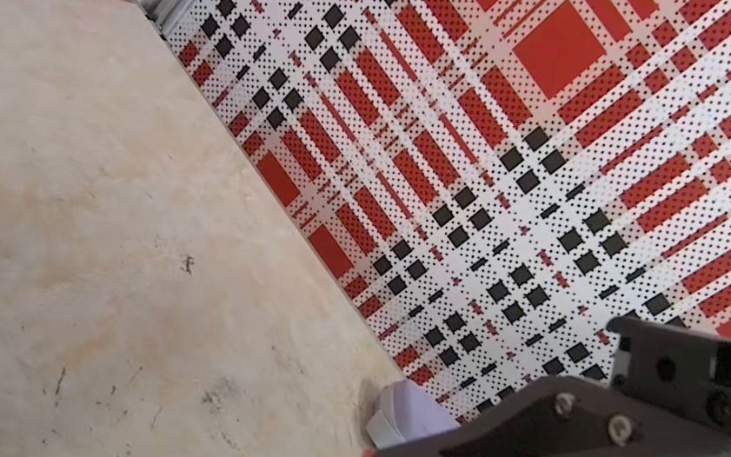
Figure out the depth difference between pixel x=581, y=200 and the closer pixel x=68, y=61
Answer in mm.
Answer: Approximately 115 millimeters.
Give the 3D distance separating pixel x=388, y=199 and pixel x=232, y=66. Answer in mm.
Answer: Approximately 264 millimeters.
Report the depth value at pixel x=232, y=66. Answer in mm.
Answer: Approximately 781 millimeters.
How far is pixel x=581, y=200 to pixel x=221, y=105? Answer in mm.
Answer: Approximately 472 millimeters.
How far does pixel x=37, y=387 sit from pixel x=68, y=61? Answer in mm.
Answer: Approximately 322 millimeters.
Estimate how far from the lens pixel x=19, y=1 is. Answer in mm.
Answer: Approximately 545 millimeters.
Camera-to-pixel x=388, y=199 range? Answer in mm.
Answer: Approximately 742 millimeters.
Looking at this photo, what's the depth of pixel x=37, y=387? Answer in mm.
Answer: Approximately 342 millimeters.
